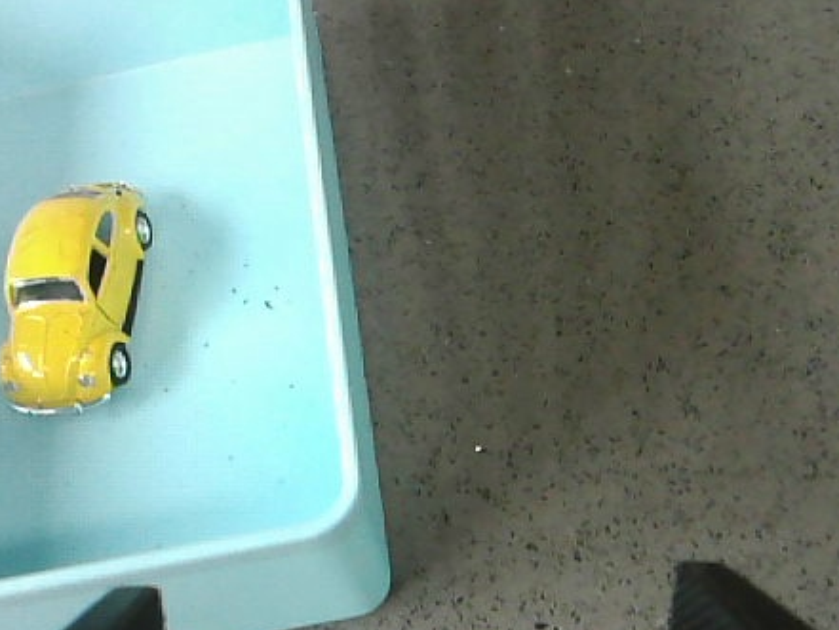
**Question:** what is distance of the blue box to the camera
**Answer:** 0.352 m or so.

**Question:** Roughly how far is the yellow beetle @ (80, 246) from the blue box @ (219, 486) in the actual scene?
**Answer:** Roughly 0.111 m in a straight line.

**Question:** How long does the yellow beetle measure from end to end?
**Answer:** Maybe 0.097 m.

